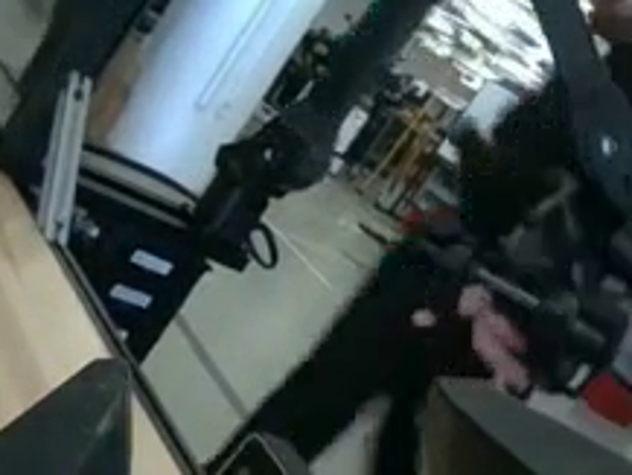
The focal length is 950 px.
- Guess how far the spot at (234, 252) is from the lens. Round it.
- 0.98 m
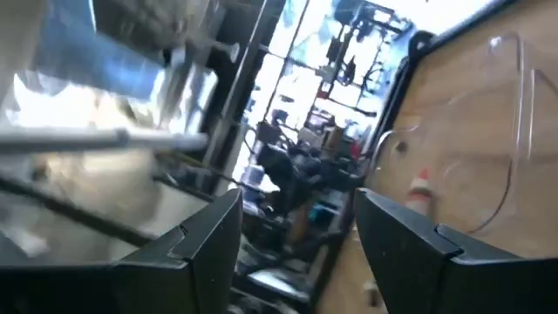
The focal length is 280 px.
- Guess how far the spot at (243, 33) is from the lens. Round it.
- 3.86 m
